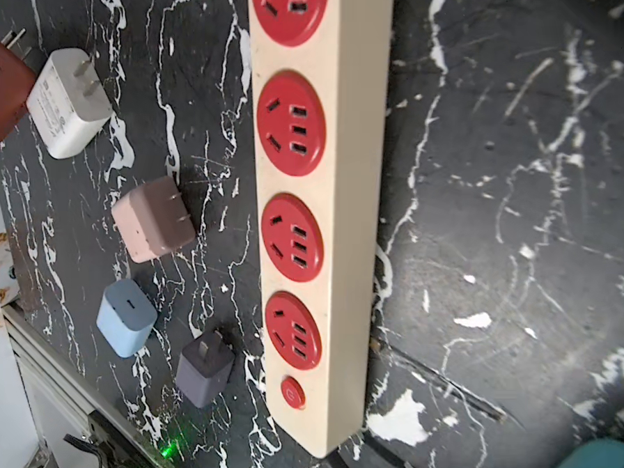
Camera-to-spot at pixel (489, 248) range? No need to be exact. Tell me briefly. It's roughly 0.19m from the lens.
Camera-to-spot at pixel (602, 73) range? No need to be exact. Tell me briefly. It's roughly 0.15m from the lens.
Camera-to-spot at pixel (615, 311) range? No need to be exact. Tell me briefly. It's roughly 0.17m from the lens.
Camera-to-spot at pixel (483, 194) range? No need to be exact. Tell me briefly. It's roughly 0.18m from the lens.
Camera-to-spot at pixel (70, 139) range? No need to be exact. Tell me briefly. It's roughly 0.30m from the lens.
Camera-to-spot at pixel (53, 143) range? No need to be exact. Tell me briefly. It's roughly 0.31m from the lens.
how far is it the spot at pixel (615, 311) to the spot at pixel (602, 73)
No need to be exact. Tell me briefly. Roughly 0.07m in a straight line.
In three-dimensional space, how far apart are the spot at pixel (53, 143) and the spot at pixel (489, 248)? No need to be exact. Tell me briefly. Around 0.28m.
